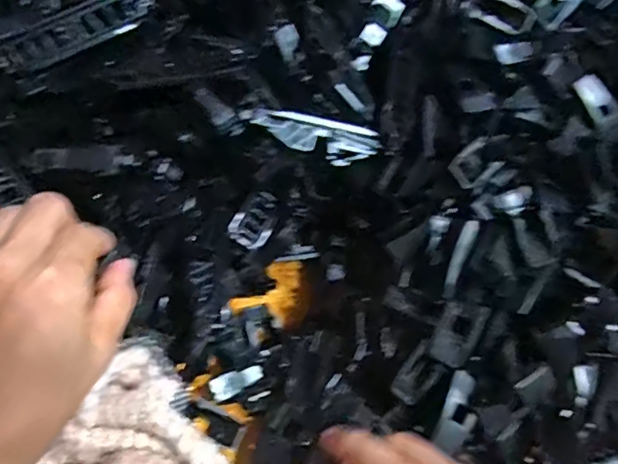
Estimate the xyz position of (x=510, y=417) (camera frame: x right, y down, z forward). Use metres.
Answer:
(0.094, 0.087, 0.256)

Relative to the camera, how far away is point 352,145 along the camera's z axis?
29.5cm

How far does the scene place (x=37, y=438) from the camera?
208mm

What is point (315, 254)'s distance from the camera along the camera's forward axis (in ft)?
1.135

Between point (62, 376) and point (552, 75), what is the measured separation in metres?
0.295

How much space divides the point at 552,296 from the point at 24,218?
0.250 metres

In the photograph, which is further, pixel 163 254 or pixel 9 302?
pixel 163 254

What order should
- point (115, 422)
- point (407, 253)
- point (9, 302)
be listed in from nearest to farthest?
1. point (9, 302)
2. point (115, 422)
3. point (407, 253)

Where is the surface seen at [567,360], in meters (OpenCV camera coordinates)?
(0.128, 0.063, 0.270)

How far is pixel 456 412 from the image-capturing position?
253 mm

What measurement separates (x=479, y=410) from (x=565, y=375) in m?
0.049

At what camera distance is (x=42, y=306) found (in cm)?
20.0

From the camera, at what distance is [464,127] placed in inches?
11.83

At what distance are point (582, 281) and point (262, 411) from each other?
0.582 feet

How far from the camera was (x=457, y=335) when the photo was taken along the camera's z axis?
0.265 meters

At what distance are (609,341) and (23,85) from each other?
0.326 m

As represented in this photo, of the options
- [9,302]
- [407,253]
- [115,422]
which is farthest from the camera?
[407,253]

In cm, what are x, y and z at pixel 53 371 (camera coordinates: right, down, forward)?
(-9.6, 5.3, 20.7)

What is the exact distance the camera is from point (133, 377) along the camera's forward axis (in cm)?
28.3

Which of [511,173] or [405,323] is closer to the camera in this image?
[405,323]

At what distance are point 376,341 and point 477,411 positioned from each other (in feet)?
0.189

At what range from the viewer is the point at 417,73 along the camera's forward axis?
0.310 meters

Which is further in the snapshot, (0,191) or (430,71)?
(430,71)
